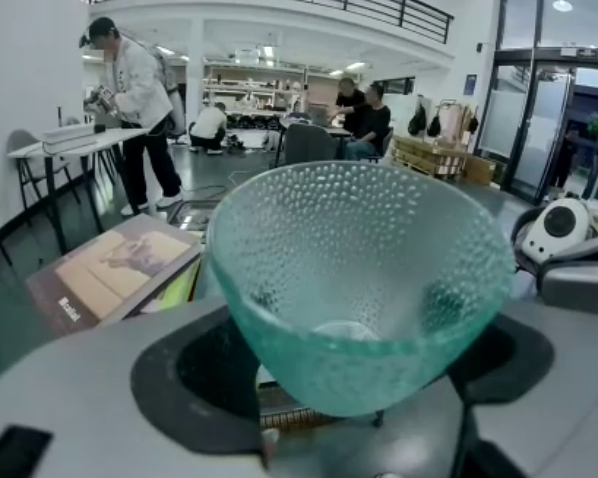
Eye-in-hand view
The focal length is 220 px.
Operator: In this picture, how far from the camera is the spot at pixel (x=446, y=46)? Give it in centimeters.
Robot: I'd estimate 281.1 cm.
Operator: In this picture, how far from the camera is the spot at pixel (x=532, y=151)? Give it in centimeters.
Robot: The spot at pixel (x=532, y=151) sits about 229.0 cm away.
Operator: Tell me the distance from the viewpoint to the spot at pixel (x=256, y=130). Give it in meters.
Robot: Depth: 3.696 m.
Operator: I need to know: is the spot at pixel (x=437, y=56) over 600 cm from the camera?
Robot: no
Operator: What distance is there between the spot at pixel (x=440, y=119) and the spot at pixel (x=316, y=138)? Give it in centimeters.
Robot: I get 387.4 cm.
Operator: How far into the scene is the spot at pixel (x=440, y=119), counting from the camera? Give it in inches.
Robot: It's roughly 139.5 in from the lens.
